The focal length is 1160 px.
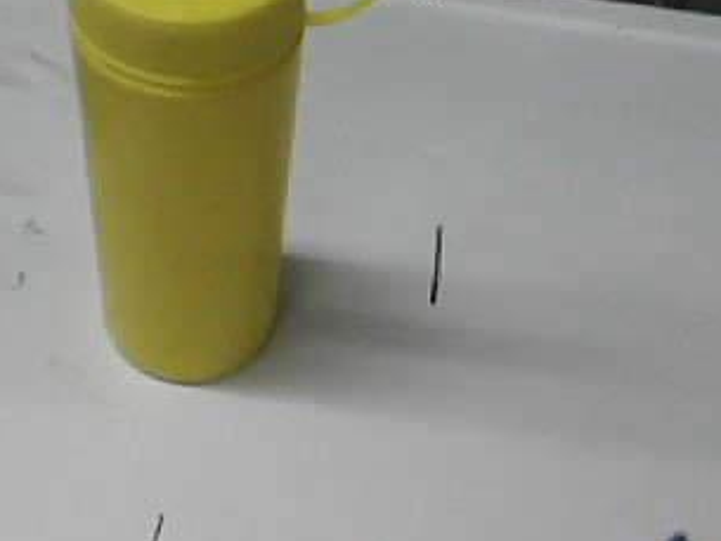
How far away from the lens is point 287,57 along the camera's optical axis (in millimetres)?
302

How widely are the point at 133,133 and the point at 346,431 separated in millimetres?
145

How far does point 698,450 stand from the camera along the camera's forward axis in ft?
1.38

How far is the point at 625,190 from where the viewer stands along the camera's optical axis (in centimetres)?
49.0

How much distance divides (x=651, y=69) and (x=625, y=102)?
0.03m

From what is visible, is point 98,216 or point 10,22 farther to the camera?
point 10,22

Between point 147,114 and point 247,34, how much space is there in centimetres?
3.6

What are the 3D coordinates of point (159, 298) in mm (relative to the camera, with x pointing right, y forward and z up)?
(-64, 370, -9)

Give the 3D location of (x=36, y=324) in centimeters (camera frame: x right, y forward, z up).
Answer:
(-11.8, 41.6, -2.0)

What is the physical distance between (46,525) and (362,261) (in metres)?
0.16

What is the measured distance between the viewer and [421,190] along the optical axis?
478 millimetres

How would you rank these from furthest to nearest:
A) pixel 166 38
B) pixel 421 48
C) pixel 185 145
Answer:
pixel 421 48 → pixel 185 145 → pixel 166 38

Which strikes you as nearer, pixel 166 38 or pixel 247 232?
pixel 166 38

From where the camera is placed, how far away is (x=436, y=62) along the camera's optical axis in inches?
20.59

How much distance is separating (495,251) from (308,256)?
2.91 inches

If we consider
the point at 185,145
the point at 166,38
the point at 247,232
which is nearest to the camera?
the point at 166,38

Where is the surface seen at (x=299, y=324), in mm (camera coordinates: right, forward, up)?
(-23, 430, -20)

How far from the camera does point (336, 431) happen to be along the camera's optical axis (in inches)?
15.94

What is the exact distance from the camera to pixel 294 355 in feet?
1.38

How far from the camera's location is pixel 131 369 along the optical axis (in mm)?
409

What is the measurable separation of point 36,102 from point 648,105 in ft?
0.86

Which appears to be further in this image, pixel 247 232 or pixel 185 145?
pixel 247 232

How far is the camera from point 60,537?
0.37m
